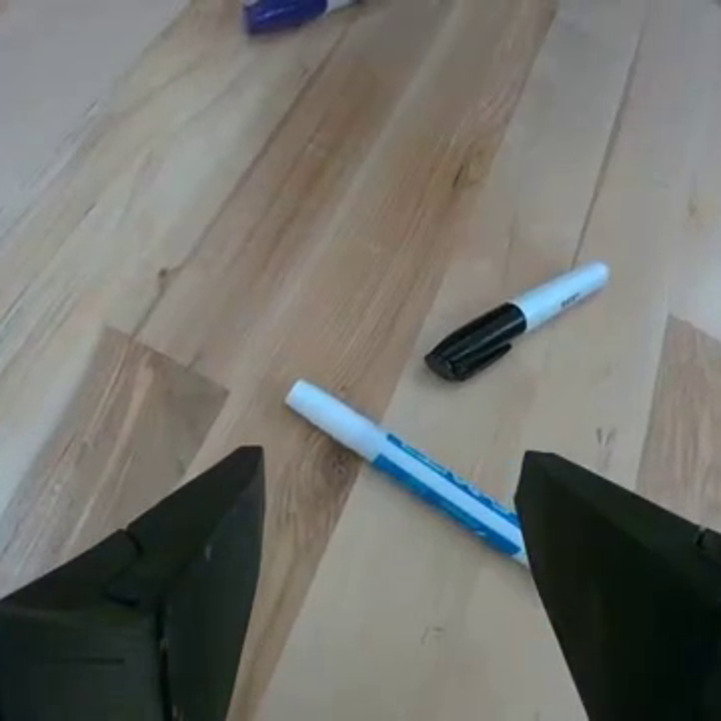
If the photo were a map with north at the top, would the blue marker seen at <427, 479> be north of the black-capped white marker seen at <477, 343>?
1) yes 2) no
2
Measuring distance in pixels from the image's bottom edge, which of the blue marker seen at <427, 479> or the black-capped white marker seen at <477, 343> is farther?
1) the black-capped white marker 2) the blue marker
1
